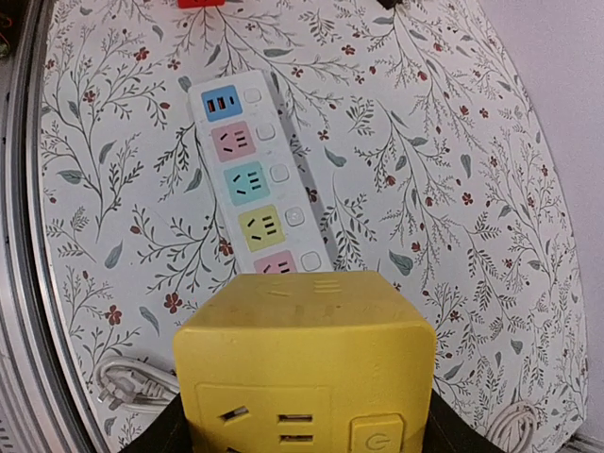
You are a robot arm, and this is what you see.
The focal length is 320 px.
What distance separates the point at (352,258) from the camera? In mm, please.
320
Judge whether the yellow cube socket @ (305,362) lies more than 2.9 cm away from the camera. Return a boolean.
true
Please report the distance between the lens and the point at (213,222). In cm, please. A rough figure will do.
30
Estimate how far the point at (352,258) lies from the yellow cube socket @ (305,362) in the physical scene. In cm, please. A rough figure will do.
26
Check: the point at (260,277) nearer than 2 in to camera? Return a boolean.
false
